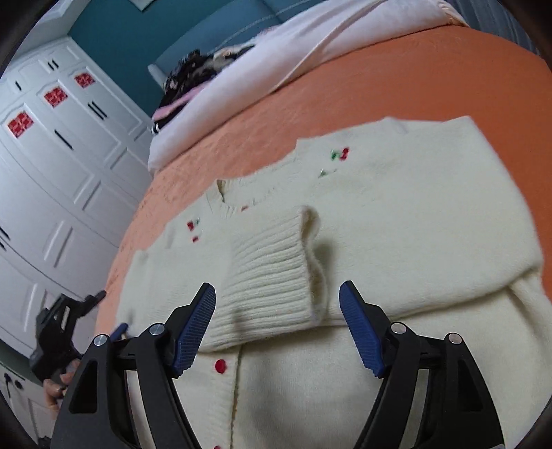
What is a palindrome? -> A palindrome is a word or phrase that reads the same forwards and backwards.
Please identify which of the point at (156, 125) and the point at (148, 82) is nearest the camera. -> The point at (156, 125).
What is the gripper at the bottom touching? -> cream knit fabric
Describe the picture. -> Black gripper fingers reach toward a cream knit garment with small red details, spread out on an orange-covered bed, with white paneled doors behind.
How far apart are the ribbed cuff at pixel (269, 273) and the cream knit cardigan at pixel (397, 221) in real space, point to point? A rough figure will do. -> 96 millimeters.
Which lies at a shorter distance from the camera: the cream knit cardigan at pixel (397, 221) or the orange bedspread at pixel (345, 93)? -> The cream knit cardigan.
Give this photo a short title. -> Robot gripper handling knitwear on bed
